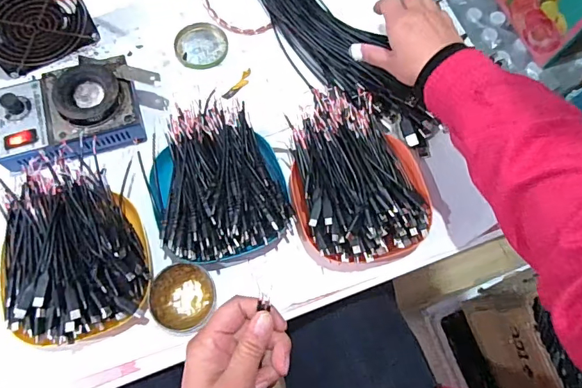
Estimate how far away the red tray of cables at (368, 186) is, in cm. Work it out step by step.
Edge pixels: (363, 90), (363, 263)
Actual size across the line of sight ≈ 18.2 cm
Apparent size = 263 - 90 = 173 px
Focal length ≈ 450 px
Depth = focal length · actual size / apparent size = 450 · 18.2 / 173 = 47.3 cm
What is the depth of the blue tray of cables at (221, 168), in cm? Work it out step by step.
Edge pixels: (196, 101), (248, 253)
Actual size across the line of sight ≈ 17.2 cm
Apparent size = √((248 - 196)² + (253 - 101)²) = 161 px
Depth = focal length · actual size / apparent size = 450 · 17.2 / 161 = 48.1 cm
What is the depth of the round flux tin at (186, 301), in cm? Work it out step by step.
Edge pixels: (182, 262), (182, 333)
Actual size across the line of sight ≈ 6.9 cm
Apparent size = 333 - 262 = 71 px
Depth = focal length · actual size / apparent size = 450 · 6.9 / 71 = 43.7 cm
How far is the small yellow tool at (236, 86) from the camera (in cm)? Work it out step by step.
Edge pixels: (251, 69), (224, 99)
Actual size across the line of sight ≈ 4.9 cm
Apparent size = √((251 - 224)² + (99 - 69)²) = 40 px
Depth = focal length · actual size / apparent size = 450 · 4.9 / 40 = 55.1 cm
